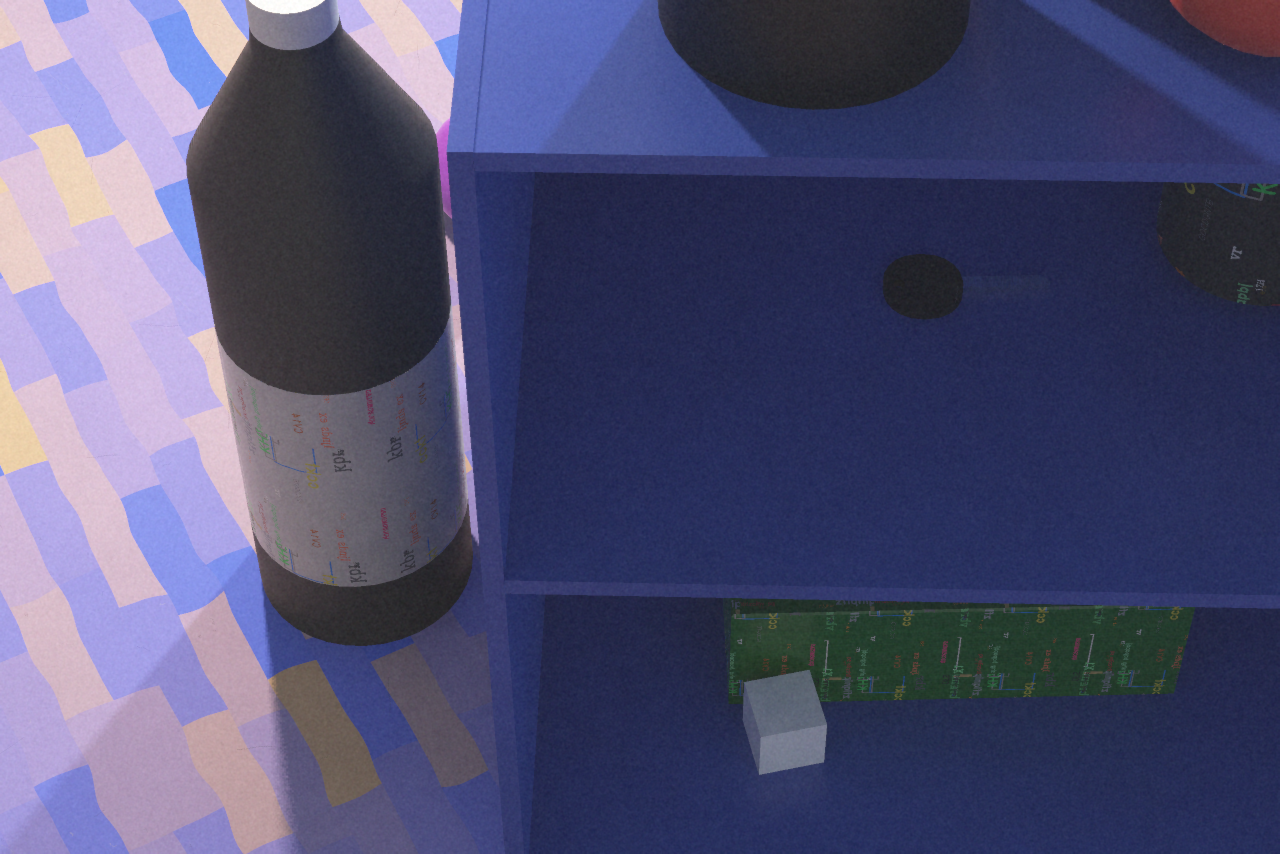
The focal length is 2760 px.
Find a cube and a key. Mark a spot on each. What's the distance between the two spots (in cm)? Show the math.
Cube: pixel (784, 722), depth ≈ 104.9 cm
Key: pixel (941, 285), depth ≈ 96.4 cm
Offset in the image plane ≈ 17.0 cm
Depth offset = 104.9 − 96.4 = 8.5 cm
Total distance = √(offset in the image plane² + depth offset²) = √(17.0² + 8.5²) = 19.0 cm
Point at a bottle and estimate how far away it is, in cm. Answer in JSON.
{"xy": [334, 328], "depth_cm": 96.9}
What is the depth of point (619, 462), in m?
0.918
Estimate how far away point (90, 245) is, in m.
1.259
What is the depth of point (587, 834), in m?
1.048
